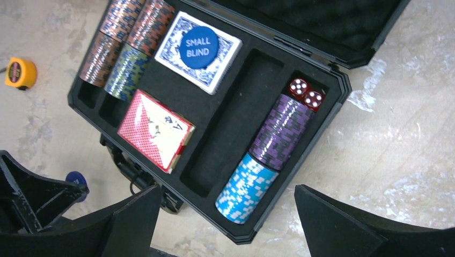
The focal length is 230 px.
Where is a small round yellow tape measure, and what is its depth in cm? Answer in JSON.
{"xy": [21, 69], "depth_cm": 43.2}
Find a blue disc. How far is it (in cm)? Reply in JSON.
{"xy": [199, 45], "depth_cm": 25.9}
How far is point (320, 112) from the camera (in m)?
0.23
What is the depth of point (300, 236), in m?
0.28
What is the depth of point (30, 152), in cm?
45.2
